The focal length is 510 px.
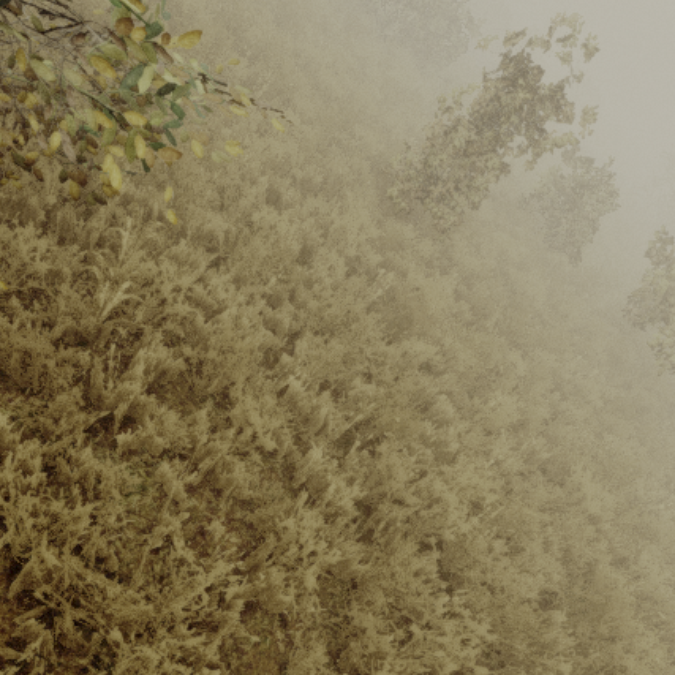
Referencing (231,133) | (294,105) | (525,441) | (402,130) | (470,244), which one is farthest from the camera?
(402,130)

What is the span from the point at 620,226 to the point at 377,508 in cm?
2079

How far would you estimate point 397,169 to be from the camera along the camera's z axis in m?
8.40

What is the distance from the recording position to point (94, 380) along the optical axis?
11.3 ft

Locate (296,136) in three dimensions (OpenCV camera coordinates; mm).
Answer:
(-601, -2753, 7499)

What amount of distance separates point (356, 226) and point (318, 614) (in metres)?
4.55

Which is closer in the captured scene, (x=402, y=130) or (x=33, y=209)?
(x=33, y=209)

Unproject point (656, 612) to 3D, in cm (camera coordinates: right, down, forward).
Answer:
(349, 303, 538)

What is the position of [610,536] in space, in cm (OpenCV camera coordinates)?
(333, 246, 609)

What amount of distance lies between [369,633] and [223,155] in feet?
10.2

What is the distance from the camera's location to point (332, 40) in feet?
42.3

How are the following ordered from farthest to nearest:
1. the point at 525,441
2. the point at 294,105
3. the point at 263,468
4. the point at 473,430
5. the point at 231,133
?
the point at 294,105 → the point at 231,133 → the point at 525,441 → the point at 473,430 → the point at 263,468

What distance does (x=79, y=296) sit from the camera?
3653 mm

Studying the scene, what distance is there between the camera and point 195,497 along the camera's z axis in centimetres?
351

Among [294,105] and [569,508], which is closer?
[569,508]

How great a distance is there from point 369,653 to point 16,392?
9.91 feet

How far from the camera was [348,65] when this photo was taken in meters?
11.7

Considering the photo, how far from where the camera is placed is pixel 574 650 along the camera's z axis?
428cm

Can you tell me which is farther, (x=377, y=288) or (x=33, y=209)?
(x=377, y=288)

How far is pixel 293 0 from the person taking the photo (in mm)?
11468

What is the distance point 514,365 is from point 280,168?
177 inches

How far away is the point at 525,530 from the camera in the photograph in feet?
16.4

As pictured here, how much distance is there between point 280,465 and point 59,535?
185cm
